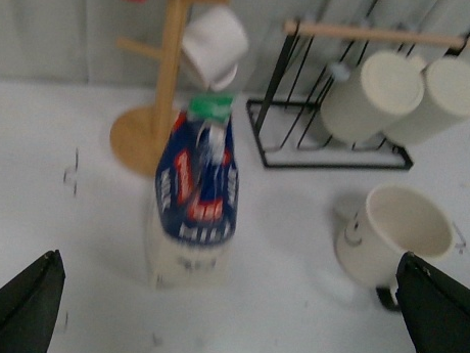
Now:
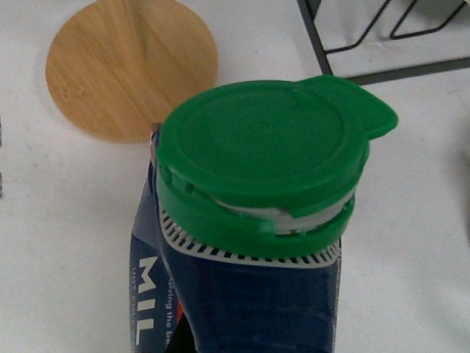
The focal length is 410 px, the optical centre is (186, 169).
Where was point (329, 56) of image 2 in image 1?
[265, 154]
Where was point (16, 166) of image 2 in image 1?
[86, 181]
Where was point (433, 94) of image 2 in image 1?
[319, 180]
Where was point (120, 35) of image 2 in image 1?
[161, 119]
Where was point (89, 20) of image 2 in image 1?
[137, 114]
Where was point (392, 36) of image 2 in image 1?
[298, 147]
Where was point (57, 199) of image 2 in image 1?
[109, 200]
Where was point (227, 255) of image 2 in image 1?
moved
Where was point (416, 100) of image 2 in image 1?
[310, 182]
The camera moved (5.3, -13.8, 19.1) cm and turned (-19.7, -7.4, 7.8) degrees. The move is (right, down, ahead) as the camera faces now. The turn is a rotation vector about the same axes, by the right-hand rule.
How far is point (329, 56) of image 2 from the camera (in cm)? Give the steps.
Match in image 1: (265, 154)
Lens distortion: small
With the camera's turn undone = (265, 154) rotated by (19.7, 7.4, -7.8) degrees = (318, -14)
Disparity in y = -14 − 56 = -70 px
Pixels from centre = -14 − 169 = -183 px
Depth = (focal length × move down − pixels from centre × move ahead) / disparity = (410 × (-13.8) − (-183) × 19.1) / (-70) = (-5658 − (-3495.3)) / (-70) = -2162.7 / (-70) = 30.9 cm
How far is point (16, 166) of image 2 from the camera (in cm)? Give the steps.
Match in image 1: (86, 181)
Lens distortion: small
With the camera's turn undone = (86, 181) rotated by (19.7, 7.4, -7.8) degrees = (131, 48)
Disparity in y = 48 − 166 = -118 px
Pixels from centre = 48 − 169 = -121 px
Depth = (focal length × move down − pixels from centre × move ahead) / disparity = (410 × (-13.8) − (-121) × 19.1) / (-118) = (-5658 − (-2311.1)) / (-118) = -3346.9 / (-118) = 28.4 cm
